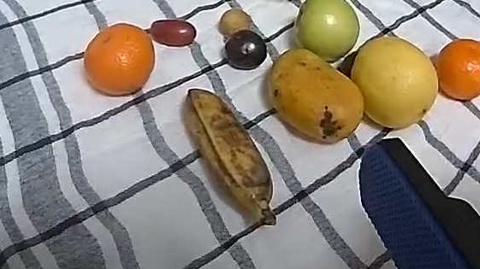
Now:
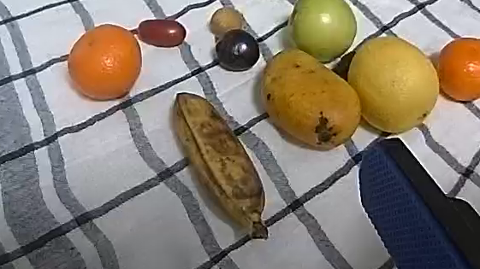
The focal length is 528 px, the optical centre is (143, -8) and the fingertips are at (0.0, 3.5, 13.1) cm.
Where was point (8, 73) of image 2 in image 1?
[24, 69]
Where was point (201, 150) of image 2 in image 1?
[212, 142]
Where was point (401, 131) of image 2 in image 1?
[401, 127]
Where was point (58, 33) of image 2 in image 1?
[72, 32]
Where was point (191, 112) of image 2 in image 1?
[202, 106]
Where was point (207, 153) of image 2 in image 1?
[218, 144]
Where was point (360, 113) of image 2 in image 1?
[363, 108]
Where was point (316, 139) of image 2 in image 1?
[321, 133]
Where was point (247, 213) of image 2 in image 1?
[256, 201]
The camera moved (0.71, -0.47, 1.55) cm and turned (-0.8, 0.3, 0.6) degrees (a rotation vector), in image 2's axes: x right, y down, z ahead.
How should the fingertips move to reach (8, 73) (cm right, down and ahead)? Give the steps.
Match in image 1: (24, 69)
Lens distortion: too large to triangulate
Estimated depth ~ 35.3 cm
Right of the camera ~ -9.4 cm
Down from the camera ~ 5.5 cm
From the fingertips = (right, down, depth) - fingertips = (-9.4, 5.5, 35.3) - (0.0, 3.5, 13.1) = (-9.4, 2.0, 22.2) cm
If I closed now, would that point be between the fingertips? no
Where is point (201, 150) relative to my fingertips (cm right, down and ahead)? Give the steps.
Match in image 1: (212, 142)
Lens distortion: small
With the camera's turn undone = (212, 142) rotated by (0.8, -0.3, -0.6) degrees = (210, 133)
Disparity in y = 133 - 150 = -17 px
Pixels from centre = 133 - (-8) = 141 px
Depth = (focal length * move down - pixels from centre * move ahead) / disparity = (528 * (-0.47) - 141 * 1.55) / (-17) = (-248.16 - 218.55) / (-17) = -466.71 / (-17) = 27.5 cm
Right of the camera ~ 3.1 cm
Down from the camera ~ 8.5 cm
From the fingertips = (right, down, depth) - fingertips = (3.1, 8.5, 27.5) - (0.0, 3.5, 13.1) = (3.1, 5.0, 14.4) cm
If I closed now, would that point be between the fingertips? no
